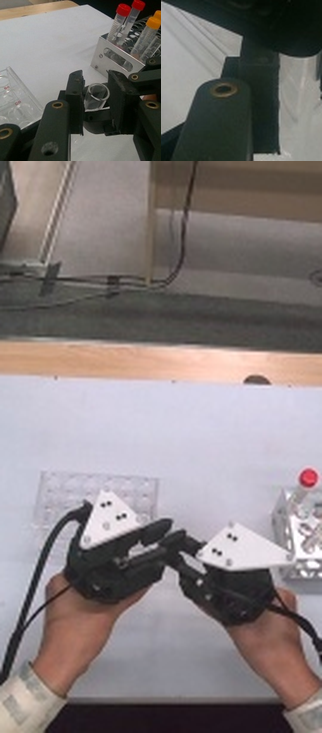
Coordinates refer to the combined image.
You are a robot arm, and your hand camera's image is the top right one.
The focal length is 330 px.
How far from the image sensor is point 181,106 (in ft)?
0.699

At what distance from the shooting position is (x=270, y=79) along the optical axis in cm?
7.8

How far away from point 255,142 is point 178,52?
16.7 centimetres

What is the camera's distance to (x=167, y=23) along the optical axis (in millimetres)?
257

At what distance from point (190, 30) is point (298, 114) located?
4.23 inches

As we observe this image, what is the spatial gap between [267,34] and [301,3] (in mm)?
13

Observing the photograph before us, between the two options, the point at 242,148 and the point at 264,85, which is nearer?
the point at 242,148

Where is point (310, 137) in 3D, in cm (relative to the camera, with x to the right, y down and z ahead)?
(4.2, 3.4, 19.7)

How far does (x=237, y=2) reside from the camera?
8.2cm

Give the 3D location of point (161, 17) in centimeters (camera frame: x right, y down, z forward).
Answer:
(-6.3, -5.1, 26.1)

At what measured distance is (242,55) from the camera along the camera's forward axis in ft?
0.281

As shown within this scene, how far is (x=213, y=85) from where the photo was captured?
76mm

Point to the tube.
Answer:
(297, 81)

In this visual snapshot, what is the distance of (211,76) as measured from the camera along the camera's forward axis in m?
0.226

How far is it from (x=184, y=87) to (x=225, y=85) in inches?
5.90

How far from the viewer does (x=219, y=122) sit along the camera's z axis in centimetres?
6.5
